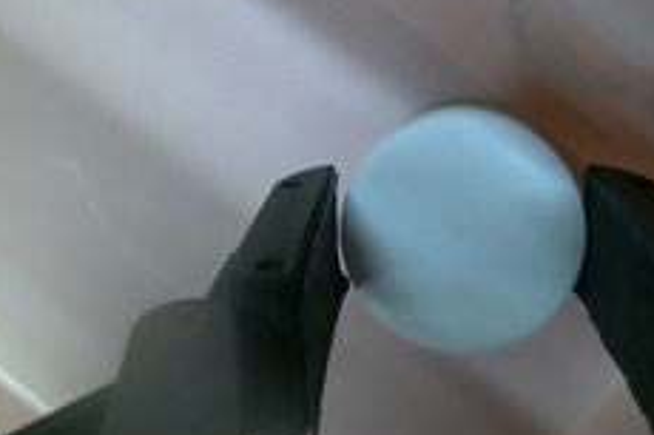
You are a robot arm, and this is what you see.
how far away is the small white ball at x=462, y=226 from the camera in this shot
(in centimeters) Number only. 9.0
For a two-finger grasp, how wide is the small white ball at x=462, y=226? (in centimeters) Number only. 3.5
